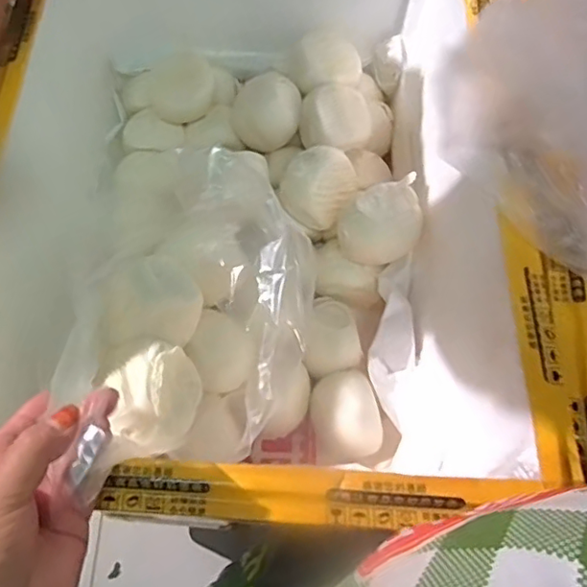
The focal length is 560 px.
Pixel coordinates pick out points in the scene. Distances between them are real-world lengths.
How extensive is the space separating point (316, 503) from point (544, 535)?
0.454 feet

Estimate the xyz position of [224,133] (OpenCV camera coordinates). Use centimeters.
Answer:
(-8.8, -20.4, 69.9)

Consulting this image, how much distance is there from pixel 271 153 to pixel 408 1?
0.785 feet

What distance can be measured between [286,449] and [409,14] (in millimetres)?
526

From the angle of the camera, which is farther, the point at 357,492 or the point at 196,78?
the point at 196,78

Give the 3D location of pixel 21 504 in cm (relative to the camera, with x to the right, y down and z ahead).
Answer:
(-12.6, 9.7, 25.3)

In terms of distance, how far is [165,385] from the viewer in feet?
1.373

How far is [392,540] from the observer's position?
0.299 m

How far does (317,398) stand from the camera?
59.6 cm

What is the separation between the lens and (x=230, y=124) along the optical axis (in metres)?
0.695

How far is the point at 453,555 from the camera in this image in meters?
0.256

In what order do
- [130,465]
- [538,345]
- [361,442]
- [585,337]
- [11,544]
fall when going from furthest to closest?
[361,442] > [585,337] > [538,345] > [130,465] > [11,544]

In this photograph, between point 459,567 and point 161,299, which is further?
point 161,299

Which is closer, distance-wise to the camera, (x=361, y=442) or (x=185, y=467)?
(x=185, y=467)

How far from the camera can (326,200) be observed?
0.610 m

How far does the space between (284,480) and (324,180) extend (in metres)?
0.349

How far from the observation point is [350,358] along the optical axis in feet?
1.989

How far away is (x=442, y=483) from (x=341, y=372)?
255 mm

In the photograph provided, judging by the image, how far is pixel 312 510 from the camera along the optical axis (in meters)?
0.351

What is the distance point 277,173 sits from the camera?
2.146 ft

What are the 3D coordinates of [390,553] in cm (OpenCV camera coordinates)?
(4.6, 12.5, 28.7)

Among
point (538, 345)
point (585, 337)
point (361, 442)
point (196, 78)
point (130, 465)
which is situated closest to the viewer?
point (130, 465)

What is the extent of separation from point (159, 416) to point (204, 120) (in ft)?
1.400
